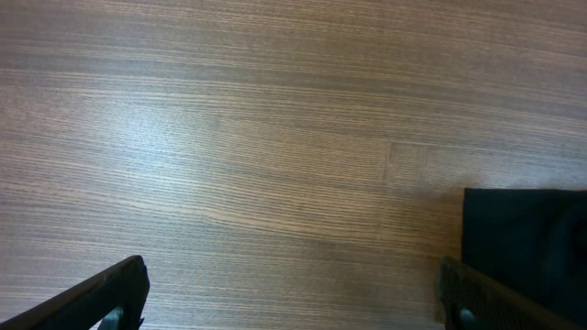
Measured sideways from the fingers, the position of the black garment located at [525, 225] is 21.6 centimetres right.
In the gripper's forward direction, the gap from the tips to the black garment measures 15.2 centimetres.
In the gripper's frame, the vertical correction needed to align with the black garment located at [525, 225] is 9.8 centimetres down.
